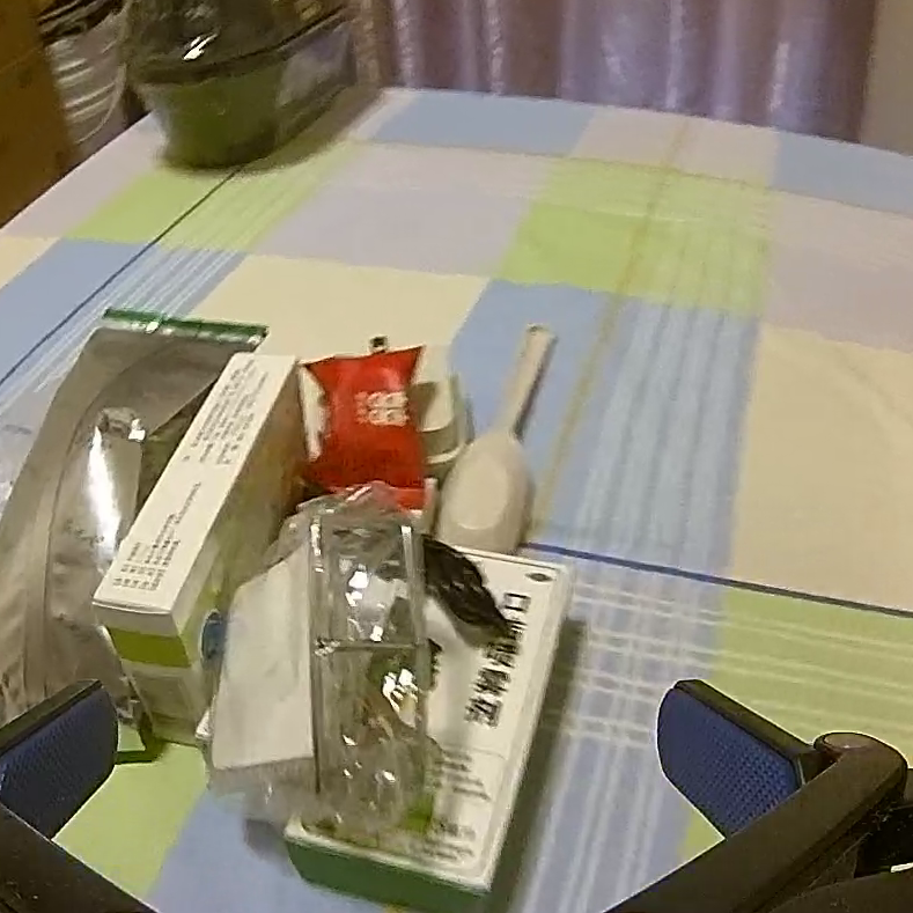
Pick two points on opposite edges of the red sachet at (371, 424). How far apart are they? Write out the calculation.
Physical size ≈ 3.5 cm
Edge pixels: (321, 424), (419, 424)
Size in the image = 419 - 321 = 98 px
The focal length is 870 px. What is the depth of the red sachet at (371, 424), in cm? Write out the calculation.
Depth = focal length × physical size / size in the image = 870 × 3.5 / 98 = 31.1 cm
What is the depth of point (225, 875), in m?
0.23
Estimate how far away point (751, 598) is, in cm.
29.0
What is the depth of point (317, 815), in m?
0.20
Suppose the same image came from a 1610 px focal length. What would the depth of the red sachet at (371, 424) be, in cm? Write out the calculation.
Depth = focal length × physical size / size in the image = 1610 × 3.5 / 98 = 57.5 cm
